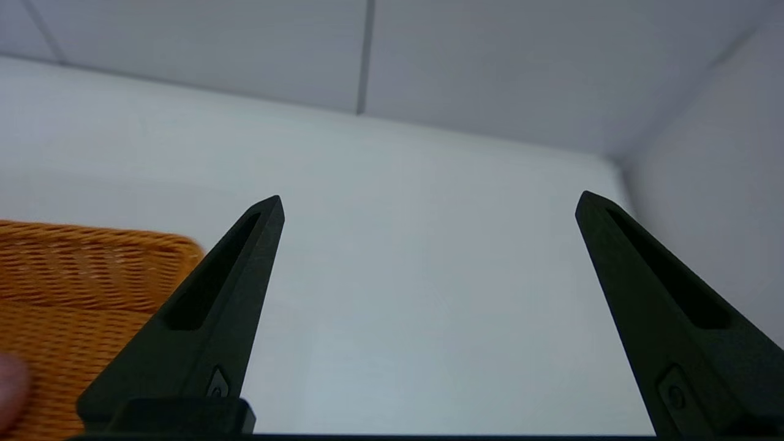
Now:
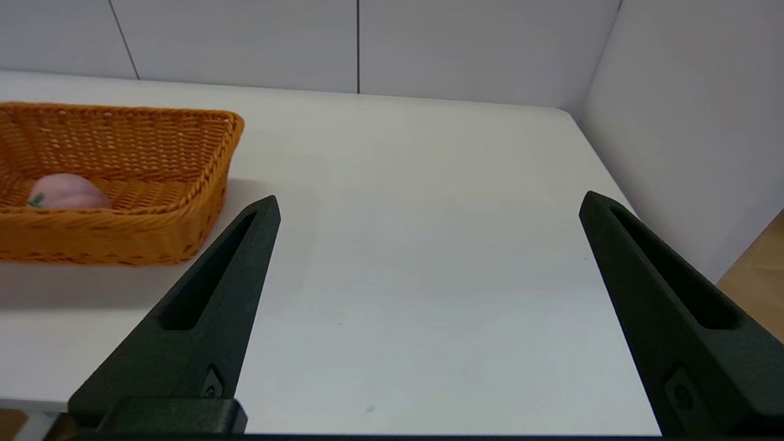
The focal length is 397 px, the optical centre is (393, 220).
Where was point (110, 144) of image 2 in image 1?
[27, 263]
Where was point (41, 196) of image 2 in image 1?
out of view
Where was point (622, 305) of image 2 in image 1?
on the gripper
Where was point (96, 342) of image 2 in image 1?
out of view
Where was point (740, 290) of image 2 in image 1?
out of view
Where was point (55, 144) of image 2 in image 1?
out of view
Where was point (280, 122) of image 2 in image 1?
[255, 174]
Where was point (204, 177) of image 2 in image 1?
hidden
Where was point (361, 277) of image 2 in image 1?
out of view
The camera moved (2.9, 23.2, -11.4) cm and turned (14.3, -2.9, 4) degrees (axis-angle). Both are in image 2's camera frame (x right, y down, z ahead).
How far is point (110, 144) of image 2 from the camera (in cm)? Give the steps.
In image 1: (27, 263)
Lens distortion: small
With the camera's turn undone = (27, 263) rotated by (-14.3, 2.9, -4) degrees = (47, 390)
Disparity in y = 390 − 144 = 246 px
Pixels from centre = 390 − 220 = 170 px
Depth = (focal length × move down − pixels from centre × move ahead) / disparity = (397 × 23.2 − 170 × (-11.4)) / 246 = (9210.4 − (-1938)) / 246 = 11148.4 / 246 = 45.3 cm
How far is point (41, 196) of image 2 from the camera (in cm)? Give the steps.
In image 1: out of view, so can't triangulate
Depth by eye ≈ 37.3 cm
